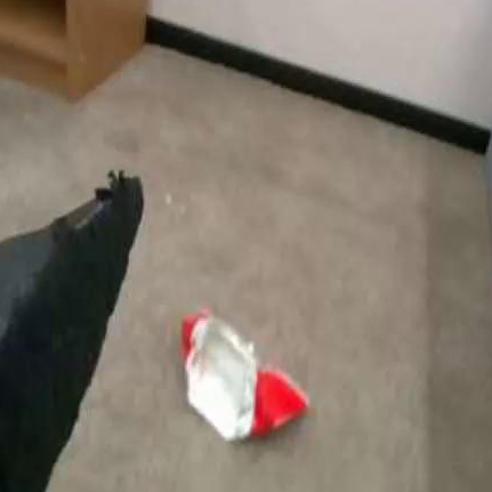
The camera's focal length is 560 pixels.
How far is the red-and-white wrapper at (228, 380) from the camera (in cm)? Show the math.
Actual size ≈ 8.6 cm
Edges: (198, 411), (254, 356)
Apparent size = √((254 - 198)² + (411 - 356)²) = 78 px
Depth = focal length × actual size / apparent size = 560 × 8.6 / 78 = 61.7 cm
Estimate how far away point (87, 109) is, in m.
1.031
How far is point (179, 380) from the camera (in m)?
0.645
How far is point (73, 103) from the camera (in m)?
1.033
